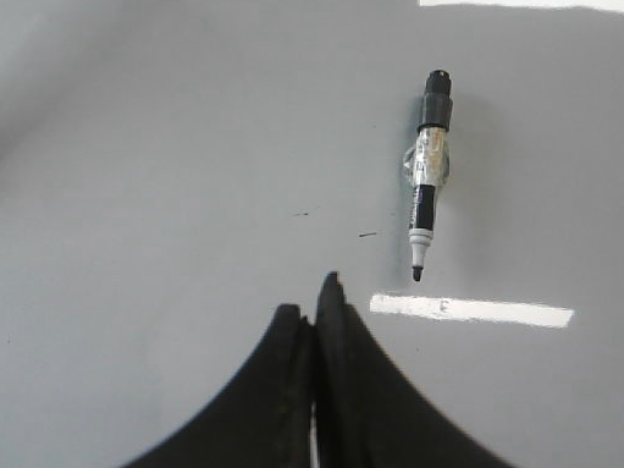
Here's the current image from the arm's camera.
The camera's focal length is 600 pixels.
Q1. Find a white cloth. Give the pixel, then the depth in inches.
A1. This image doesn't seem to have a white cloth in it.

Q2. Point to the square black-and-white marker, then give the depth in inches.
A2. I can't see the square black-and-white marker here.

Q3. Measure the straight-line distance from the spot at 393,108 to the spot at 348,209. (Unit: inches) Answer in a sentence.
A3. Going straight from the spot at 393,108 to the spot at 348,209 covers 3.0 inches.

Q4. What's the depth to the marker? (Unit: inches) Answer in a sentence.
A4. From the lens, the marker is about 14.4 inches away.

